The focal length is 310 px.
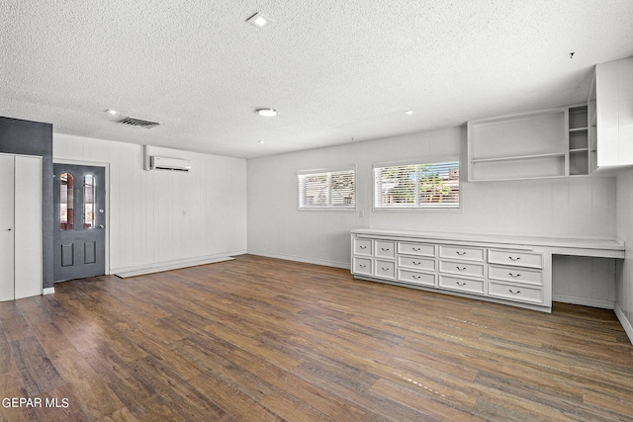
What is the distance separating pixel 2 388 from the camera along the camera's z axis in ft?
7.23

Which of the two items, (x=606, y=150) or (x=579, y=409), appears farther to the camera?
(x=606, y=150)

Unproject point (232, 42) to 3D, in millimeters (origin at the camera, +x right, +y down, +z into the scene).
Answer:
(-645, -1305, 2367)

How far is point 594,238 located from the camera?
3887 millimetres

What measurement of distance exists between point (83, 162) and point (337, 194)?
4.80m

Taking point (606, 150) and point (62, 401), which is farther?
point (606, 150)

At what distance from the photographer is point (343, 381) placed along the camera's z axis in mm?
2275

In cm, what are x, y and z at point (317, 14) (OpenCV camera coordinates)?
(1, -130, 203)

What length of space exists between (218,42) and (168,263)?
18.4ft

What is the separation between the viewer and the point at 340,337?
3043 millimetres

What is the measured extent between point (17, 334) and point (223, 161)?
5368mm

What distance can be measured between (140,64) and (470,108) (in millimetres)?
3781

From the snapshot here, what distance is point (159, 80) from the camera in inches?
121

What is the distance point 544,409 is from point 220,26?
336 centimetres

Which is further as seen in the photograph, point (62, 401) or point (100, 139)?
point (100, 139)

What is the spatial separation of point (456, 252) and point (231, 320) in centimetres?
313

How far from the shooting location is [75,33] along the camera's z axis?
223 cm

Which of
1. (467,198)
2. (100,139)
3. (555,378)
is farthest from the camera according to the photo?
(100,139)

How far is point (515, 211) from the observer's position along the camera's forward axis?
174 inches

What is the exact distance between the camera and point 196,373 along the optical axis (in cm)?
240

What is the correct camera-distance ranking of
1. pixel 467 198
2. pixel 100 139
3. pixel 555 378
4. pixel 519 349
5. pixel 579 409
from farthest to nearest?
pixel 100 139 > pixel 467 198 > pixel 519 349 > pixel 555 378 > pixel 579 409

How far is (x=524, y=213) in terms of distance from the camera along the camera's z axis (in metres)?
4.35

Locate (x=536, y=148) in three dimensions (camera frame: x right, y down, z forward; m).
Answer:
(2.99, -0.85, 4.17)
